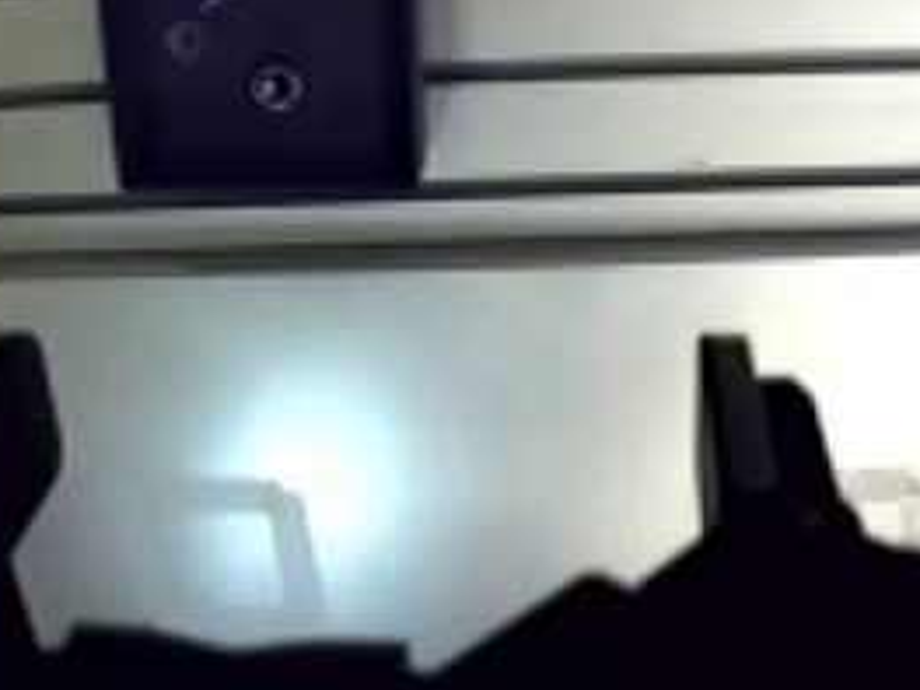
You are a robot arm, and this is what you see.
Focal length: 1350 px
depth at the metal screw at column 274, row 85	20.7 inches
